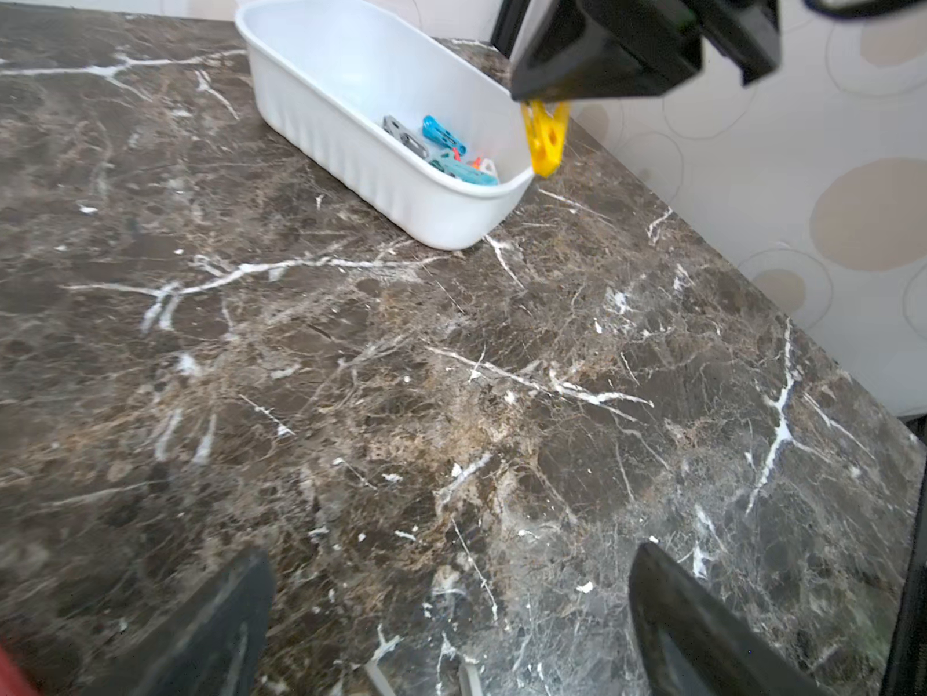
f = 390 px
**Would a leftward move of the gripper carry it away from the yellow clothespin @ (547,126)? Write 1 for yes and 0 for no.**
1

**Which horizontal direction in the frame leads the white storage box @ (343,64) to the yellow clothespin @ (547,126)?**
right

**Measured from the camera, is the blue clothespin @ (435,131) farther or closer than the yellow clothespin @ (547,126)?**
farther

**With the gripper held still, would the blue clothespin @ (435,131) need to move right to line up with it? Write 1 for yes and 0 for no.**
1

**In camera depth, does carrying the yellow clothespin @ (547,126) to the white storage box @ (343,64) take it farther from the lens or closer to the lens?**
farther

